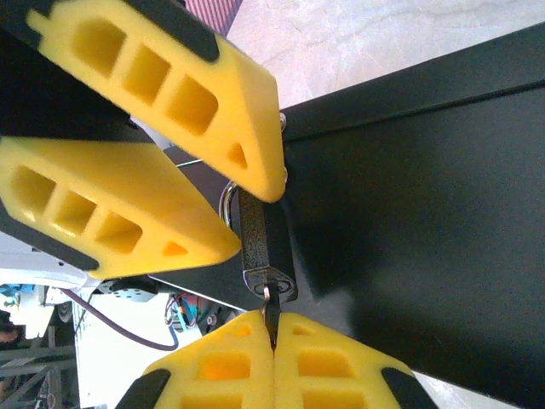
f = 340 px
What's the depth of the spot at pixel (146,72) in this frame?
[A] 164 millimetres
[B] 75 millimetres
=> B
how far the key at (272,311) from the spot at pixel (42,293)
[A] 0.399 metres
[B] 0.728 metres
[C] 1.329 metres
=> C
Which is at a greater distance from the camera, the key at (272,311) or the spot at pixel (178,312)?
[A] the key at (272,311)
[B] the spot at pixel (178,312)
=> B
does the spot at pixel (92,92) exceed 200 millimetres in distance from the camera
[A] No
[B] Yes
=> A
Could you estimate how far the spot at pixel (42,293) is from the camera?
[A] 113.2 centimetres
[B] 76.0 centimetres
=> A
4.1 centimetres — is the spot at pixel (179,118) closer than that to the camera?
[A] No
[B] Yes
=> A
